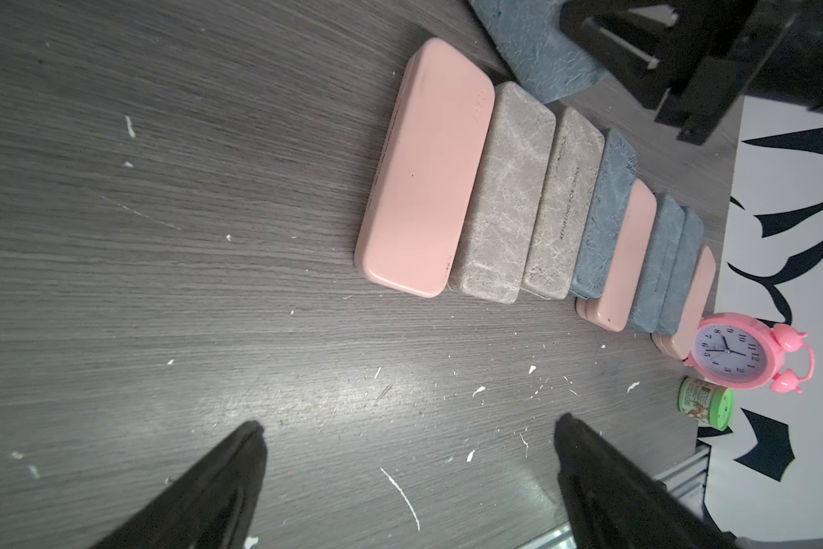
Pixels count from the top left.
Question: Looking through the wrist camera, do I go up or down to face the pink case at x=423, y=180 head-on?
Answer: Up.

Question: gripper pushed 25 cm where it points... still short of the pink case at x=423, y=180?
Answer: No.

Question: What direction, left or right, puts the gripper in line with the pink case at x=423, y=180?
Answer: Right.

